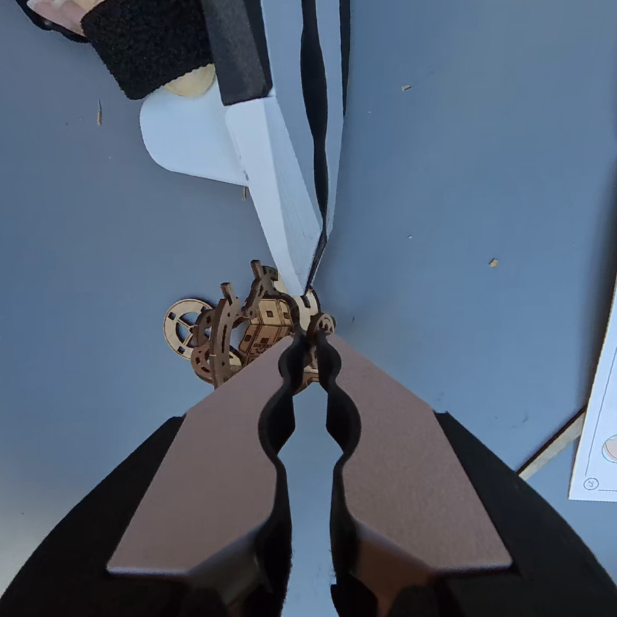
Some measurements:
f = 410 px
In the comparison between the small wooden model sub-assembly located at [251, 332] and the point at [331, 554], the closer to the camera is the small wooden model sub-assembly located at [251, 332].
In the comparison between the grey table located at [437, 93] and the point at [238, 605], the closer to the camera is the point at [238, 605].
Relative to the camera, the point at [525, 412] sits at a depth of 0.18 m.
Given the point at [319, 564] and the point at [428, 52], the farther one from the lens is the point at [319, 564].
